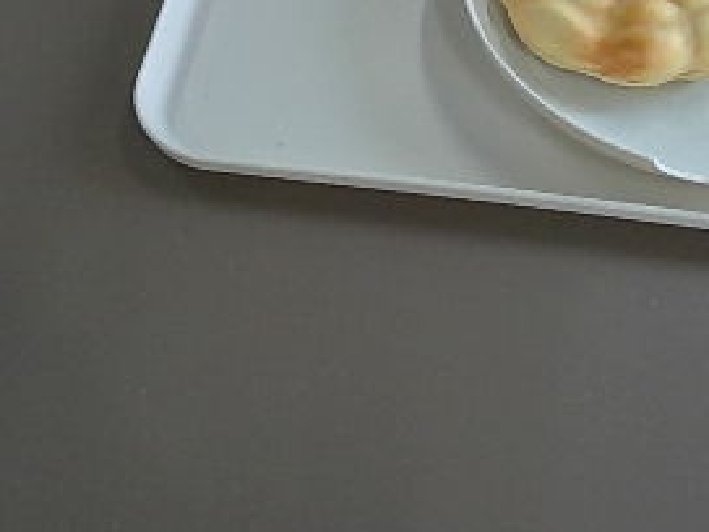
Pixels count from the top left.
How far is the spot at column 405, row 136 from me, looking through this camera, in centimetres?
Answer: About 44.7 centimetres
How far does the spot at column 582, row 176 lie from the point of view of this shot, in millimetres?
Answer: About 433 millimetres
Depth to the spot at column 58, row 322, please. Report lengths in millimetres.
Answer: About 417 millimetres
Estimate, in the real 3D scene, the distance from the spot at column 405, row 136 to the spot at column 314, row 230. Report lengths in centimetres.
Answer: About 5.1 centimetres
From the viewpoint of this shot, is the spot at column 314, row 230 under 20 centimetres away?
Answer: No
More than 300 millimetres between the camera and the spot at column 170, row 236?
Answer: Yes
